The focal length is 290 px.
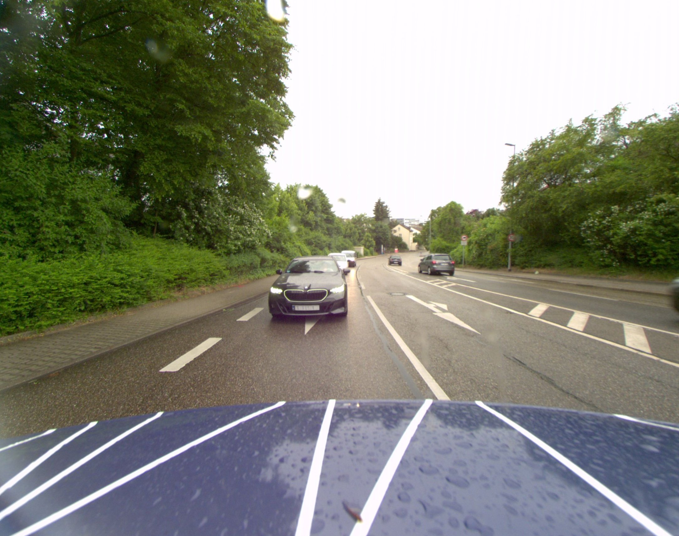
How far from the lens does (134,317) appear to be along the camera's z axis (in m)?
7.10

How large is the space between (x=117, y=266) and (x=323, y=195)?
5833cm

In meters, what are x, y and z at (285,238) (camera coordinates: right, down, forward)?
(-4.79, -2.62, 24.73)

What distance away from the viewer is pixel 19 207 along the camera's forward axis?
5.55 meters

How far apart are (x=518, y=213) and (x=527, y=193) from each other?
1.31 metres

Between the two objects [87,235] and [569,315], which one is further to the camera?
[569,315]

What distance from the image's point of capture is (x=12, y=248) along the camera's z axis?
5.46 metres

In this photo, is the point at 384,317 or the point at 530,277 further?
the point at 530,277

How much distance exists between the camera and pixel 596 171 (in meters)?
15.8

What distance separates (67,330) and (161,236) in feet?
25.9

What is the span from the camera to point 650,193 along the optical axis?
500 inches

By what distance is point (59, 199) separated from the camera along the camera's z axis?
6.56m

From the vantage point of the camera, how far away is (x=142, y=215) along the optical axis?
1063cm

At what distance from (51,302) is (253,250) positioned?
11.2 metres

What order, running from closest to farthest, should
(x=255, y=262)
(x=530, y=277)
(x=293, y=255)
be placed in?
(x=255, y=262) → (x=530, y=277) → (x=293, y=255)

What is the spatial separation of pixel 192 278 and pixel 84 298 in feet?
12.0

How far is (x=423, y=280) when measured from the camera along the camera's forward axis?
17.2 meters

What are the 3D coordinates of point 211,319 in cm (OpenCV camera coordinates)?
(-332, 130, 734)

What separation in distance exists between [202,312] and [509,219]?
24.7m

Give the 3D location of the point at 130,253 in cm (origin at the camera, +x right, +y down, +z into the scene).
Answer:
(-624, -43, 836)

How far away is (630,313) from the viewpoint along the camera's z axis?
8.18 meters

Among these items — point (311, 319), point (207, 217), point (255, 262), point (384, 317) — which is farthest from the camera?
point (255, 262)

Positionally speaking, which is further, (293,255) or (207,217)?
(293,255)
